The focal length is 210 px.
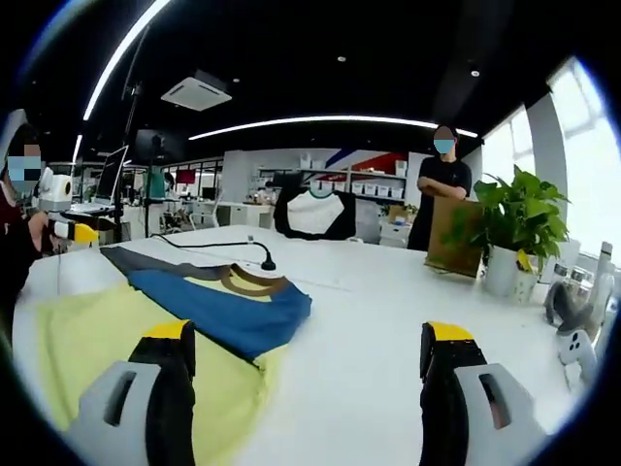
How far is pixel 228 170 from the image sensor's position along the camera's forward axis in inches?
241.23

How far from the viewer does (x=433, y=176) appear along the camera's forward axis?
51.40 inches

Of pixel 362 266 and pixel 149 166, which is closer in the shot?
pixel 362 266

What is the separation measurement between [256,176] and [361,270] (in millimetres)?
5899

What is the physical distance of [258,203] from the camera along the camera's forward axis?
4400mm

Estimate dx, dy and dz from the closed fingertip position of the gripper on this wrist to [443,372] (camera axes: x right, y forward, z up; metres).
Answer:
(0.041, -0.076, 0.001)

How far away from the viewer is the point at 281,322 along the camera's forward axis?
0.795 feet

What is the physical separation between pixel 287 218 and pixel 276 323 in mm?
920

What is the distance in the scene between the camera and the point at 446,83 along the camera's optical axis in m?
1.71

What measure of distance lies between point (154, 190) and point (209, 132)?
3619 mm

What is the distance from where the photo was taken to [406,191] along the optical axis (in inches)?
174.83

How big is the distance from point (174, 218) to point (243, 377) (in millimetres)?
4224

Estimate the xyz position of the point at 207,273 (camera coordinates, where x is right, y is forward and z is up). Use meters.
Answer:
(-0.216, 0.393, -0.088)

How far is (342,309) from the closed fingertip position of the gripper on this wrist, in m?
0.22

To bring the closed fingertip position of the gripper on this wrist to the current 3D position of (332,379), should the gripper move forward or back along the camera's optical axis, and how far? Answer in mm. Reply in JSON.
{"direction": "forward", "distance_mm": 43}

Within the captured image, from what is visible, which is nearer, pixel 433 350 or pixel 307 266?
pixel 433 350

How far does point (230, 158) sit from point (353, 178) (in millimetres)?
4014

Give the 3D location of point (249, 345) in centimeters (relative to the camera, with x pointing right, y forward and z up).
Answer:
(-6.4, 19.3, -12.4)

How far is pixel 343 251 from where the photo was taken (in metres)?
0.76

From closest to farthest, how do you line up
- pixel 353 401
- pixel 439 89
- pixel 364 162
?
1. pixel 353 401
2. pixel 439 89
3. pixel 364 162

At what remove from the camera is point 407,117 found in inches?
123.13

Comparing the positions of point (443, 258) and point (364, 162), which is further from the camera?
point (364, 162)

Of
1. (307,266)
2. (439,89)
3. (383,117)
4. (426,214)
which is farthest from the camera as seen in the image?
(383,117)

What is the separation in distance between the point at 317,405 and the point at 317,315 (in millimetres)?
171

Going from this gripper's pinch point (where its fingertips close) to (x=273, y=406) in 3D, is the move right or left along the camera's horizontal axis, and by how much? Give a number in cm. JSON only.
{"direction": "left", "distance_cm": 4.2}

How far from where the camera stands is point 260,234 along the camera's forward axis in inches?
37.77

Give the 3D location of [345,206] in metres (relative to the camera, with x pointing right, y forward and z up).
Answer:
(0.200, 1.084, 0.138)
